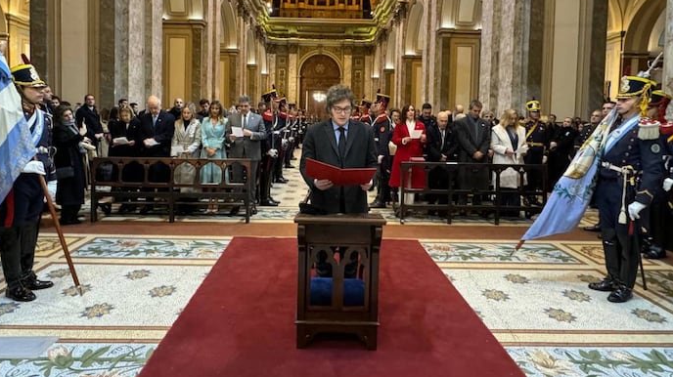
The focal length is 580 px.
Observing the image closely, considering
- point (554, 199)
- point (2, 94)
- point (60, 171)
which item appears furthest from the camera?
point (60, 171)

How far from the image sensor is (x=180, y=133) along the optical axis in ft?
28.1

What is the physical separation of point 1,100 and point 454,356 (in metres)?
3.49

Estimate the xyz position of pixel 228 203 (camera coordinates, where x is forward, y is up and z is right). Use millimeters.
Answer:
(7902, -207, -1473)

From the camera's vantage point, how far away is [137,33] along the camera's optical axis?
420 inches

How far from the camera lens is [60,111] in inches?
268

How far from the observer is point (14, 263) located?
424cm

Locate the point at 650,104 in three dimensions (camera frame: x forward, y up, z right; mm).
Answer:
(5326, 768, 2855)

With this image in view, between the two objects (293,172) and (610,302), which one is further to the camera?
(293,172)

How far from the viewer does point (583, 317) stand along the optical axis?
13.7 ft

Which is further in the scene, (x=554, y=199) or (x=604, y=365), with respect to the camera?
(x=554, y=199)

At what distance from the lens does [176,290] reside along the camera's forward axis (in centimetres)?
454

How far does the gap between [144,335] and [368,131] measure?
1.97 meters

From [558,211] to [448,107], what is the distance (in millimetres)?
11301

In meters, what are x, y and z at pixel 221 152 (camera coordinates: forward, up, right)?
(8.54, 0.52, -1.69)

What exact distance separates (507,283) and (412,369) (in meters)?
2.16

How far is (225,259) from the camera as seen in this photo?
5.42m

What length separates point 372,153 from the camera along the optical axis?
4.02m

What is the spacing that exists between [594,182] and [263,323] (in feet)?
9.81

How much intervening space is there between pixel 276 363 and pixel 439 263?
284 cm

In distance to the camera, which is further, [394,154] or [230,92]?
[230,92]

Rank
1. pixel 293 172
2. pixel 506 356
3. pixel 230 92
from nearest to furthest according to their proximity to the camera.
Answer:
pixel 506 356
pixel 293 172
pixel 230 92

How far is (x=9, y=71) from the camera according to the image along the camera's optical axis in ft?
13.4
